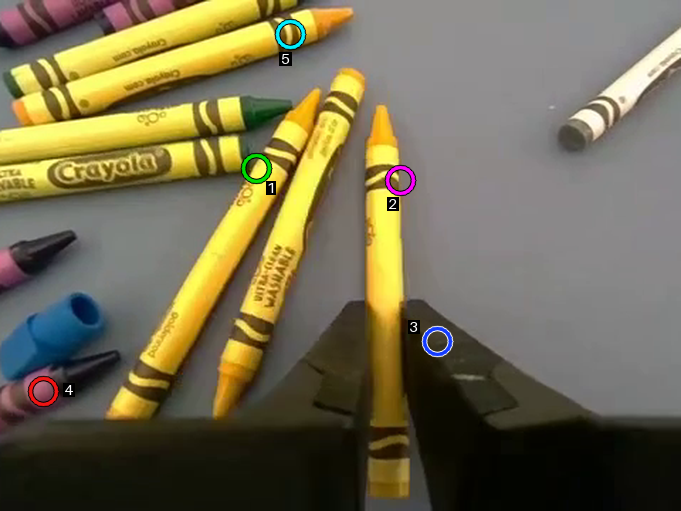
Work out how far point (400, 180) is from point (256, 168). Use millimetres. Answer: Approximately 36 mm
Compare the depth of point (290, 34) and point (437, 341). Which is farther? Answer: Point (290, 34)
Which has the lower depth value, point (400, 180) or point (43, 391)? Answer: Point (43, 391)
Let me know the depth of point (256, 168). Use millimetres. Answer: Approximately 111 mm
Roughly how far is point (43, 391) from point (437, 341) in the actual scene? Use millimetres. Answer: Approximately 82 mm
